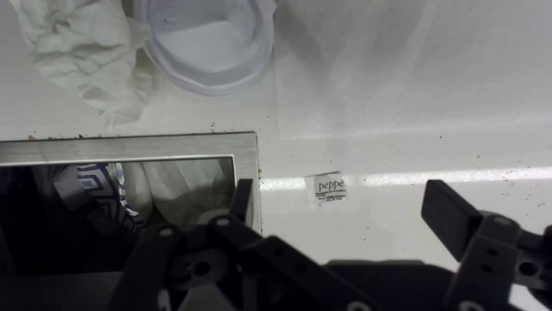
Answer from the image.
Please report the distance between the lens and the small white packet near <326, 188>.
=> 23.8 centimetres.
the small white packet near <326, 188>, width
=> 2.9 centimetres.
